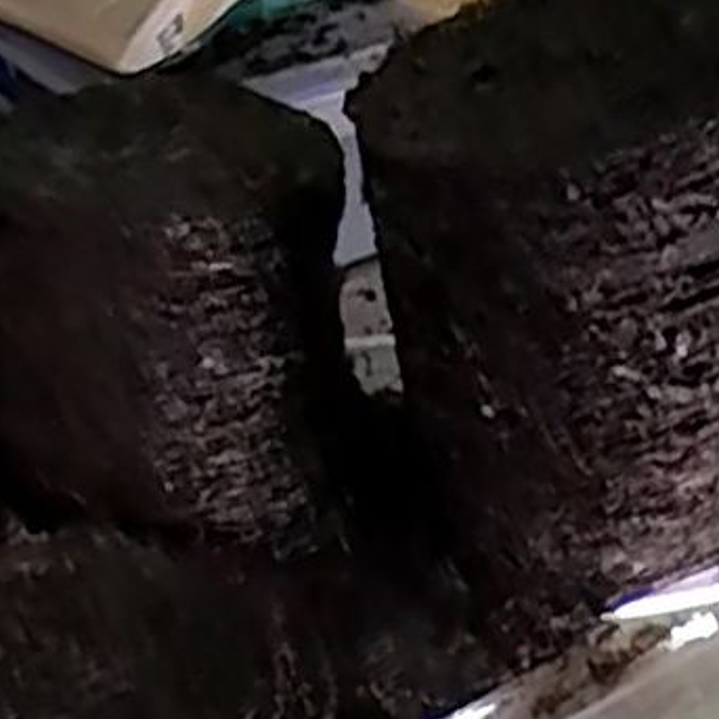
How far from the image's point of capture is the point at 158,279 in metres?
0.62

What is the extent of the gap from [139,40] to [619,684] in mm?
501

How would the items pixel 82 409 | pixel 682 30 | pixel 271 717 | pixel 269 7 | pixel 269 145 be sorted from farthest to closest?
pixel 269 7 → pixel 269 145 → pixel 82 409 → pixel 682 30 → pixel 271 717

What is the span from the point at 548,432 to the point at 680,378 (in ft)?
0.21

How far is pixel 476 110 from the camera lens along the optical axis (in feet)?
1.92

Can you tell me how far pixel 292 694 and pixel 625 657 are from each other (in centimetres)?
18.8

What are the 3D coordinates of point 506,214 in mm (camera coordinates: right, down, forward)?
(60, -59, 530)

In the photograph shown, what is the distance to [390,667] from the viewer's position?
624 millimetres

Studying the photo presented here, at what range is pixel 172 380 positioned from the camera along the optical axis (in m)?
0.65

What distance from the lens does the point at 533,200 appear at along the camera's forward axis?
0.52 m

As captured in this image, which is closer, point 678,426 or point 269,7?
point 678,426

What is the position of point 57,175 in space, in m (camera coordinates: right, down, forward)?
(-0.152, -0.092, 0.652)

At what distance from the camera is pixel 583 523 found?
624mm

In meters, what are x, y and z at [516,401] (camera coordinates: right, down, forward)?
(0.072, 0.019, 0.584)

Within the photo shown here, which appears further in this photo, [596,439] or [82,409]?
[82,409]

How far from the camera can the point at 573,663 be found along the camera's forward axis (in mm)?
632

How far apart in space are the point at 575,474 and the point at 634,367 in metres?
0.06

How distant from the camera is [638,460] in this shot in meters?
0.59

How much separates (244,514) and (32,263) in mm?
175

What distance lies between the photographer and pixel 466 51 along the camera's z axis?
64.0 cm

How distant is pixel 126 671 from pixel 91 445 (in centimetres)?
14.5

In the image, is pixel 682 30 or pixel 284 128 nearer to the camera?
pixel 682 30

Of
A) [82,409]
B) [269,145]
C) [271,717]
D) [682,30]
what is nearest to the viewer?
[271,717]
